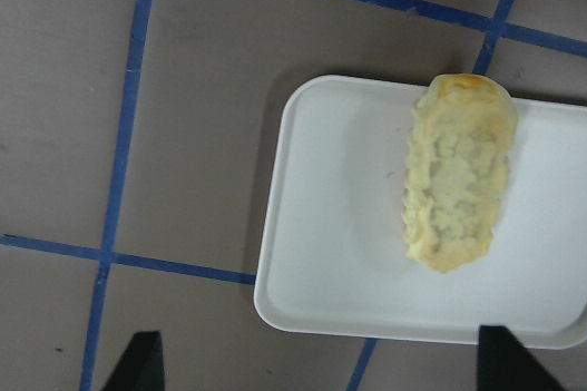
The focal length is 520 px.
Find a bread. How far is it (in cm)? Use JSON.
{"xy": [466, 114], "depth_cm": 32.4}
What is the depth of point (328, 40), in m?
0.352
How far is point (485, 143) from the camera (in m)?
0.330
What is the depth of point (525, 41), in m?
0.360
